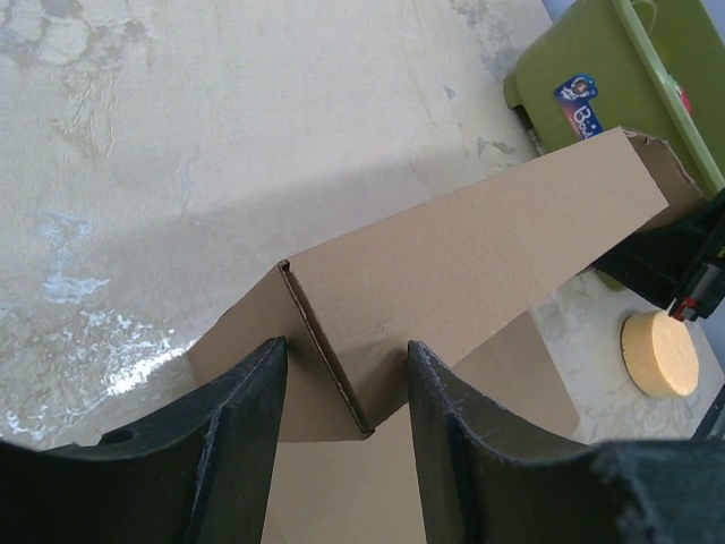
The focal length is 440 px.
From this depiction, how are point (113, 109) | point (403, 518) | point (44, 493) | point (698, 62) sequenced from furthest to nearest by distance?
1. point (698, 62)
2. point (403, 518)
3. point (113, 109)
4. point (44, 493)

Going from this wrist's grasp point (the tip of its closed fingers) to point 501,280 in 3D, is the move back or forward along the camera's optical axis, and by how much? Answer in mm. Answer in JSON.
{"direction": "forward", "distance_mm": 35}

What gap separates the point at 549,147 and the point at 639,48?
14.1cm

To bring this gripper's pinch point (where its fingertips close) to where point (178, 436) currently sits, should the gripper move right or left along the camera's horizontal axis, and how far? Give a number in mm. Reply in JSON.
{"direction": "left", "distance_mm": 23}

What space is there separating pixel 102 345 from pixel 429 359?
22.3 centimetres

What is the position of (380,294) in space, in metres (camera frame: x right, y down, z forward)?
(0.004, 0.006, 0.152)

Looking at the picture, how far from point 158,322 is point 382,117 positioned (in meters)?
0.288

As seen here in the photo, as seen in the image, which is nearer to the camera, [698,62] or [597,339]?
[597,339]

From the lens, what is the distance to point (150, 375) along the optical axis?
0.879ft

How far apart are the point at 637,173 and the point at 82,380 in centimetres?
35.7

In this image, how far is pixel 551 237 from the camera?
0.210m

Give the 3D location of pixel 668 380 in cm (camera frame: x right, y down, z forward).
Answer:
(35.1, 12.3, 51.3)

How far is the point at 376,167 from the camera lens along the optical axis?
417 mm

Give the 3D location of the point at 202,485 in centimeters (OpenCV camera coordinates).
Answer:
(-2.8, 3.5, 7.3)

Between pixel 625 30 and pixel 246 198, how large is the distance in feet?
1.302

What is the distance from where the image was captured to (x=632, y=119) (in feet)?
1.490

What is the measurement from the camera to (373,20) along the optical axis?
476 millimetres

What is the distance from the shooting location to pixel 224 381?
103 mm

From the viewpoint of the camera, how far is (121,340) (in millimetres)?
265

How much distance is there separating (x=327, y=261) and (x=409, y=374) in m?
0.045

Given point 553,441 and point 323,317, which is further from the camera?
point 323,317

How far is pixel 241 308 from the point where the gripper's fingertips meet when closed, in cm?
5.5

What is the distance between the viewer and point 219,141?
1.108 ft

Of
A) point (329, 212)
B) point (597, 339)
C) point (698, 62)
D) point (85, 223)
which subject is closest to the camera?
point (85, 223)

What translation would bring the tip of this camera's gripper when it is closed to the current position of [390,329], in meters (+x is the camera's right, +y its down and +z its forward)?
(0.015, -0.006, 0.001)

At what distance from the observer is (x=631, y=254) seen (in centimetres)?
35.4

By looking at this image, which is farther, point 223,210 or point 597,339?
point 597,339
